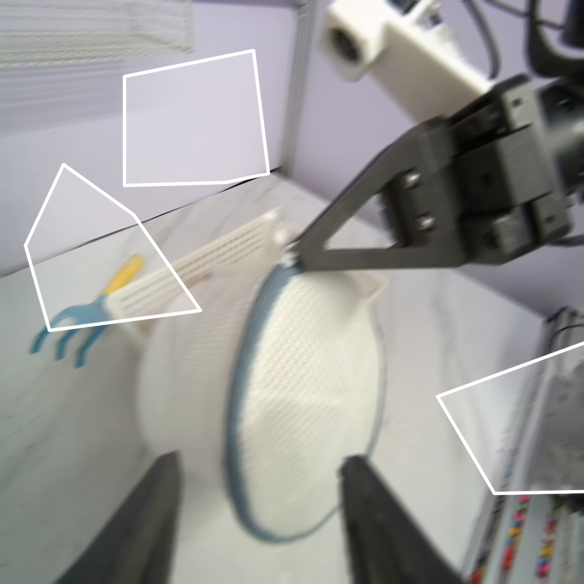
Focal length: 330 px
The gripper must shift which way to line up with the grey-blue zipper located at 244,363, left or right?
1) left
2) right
1
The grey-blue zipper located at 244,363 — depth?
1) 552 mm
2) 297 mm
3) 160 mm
3
